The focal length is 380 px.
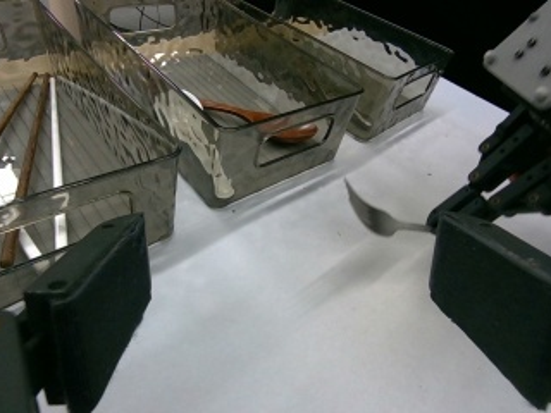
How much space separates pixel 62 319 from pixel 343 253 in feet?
0.82

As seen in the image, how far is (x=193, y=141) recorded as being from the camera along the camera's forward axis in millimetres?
277

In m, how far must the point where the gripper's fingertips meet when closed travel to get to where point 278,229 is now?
0.18

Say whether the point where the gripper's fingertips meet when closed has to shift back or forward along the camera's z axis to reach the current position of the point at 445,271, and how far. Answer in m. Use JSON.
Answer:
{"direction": "back", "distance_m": 0.018}

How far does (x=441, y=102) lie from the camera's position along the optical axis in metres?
0.53

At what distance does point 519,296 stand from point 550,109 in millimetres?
178

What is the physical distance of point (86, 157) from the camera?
11.97 inches

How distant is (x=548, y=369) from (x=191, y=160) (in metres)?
0.26

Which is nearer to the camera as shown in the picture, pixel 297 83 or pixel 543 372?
pixel 543 372

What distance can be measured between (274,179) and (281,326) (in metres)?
0.13

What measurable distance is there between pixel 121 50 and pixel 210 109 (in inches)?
3.90

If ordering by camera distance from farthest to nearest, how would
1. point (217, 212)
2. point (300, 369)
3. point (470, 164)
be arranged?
point (470, 164) > point (217, 212) > point (300, 369)

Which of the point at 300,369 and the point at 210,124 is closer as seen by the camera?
the point at 300,369

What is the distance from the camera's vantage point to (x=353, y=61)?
0.37 metres

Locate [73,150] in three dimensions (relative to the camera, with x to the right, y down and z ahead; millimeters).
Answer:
(-170, -47, 307)

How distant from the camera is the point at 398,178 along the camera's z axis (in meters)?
0.38

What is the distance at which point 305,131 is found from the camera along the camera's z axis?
0.36 metres

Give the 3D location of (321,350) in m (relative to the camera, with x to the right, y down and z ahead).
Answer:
(0.028, 0.089, 0.233)

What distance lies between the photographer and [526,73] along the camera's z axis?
7.87 inches

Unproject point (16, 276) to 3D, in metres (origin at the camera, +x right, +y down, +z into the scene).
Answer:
(-0.140, 0.038, 0.195)

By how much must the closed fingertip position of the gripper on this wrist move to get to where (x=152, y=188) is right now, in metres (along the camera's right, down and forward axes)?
(-0.079, -0.018, 0.108)

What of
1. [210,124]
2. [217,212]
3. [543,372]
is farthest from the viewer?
[217,212]

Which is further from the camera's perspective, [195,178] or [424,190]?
[424,190]

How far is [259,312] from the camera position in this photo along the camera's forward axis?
242mm

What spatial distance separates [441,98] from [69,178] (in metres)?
0.49

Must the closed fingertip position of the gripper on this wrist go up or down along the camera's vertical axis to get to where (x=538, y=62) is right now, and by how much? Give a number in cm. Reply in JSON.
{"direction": "up", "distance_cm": 8.1}

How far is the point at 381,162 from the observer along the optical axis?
39.3 centimetres
